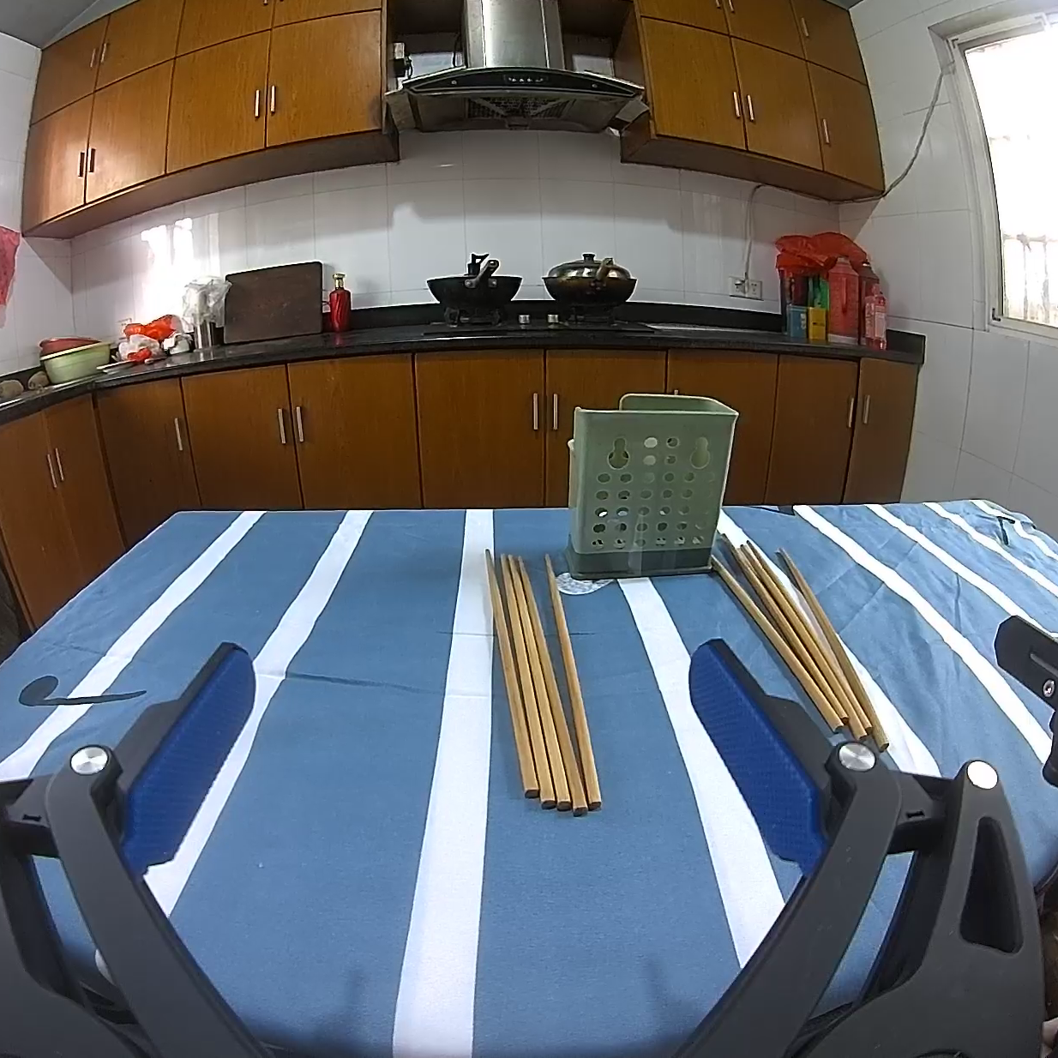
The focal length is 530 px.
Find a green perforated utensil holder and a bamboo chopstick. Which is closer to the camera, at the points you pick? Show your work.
Green perforated utensil holder: pixel (649, 464), depth ≈ 39.5 cm
Bamboo chopstick: pixel (563, 634), depth ≈ 35.2 cm
Depths: 35.2 < 39.5
Closer to the camera: bamboo chopstick
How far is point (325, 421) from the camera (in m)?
1.531
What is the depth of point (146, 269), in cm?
184.0
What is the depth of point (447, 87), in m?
1.289
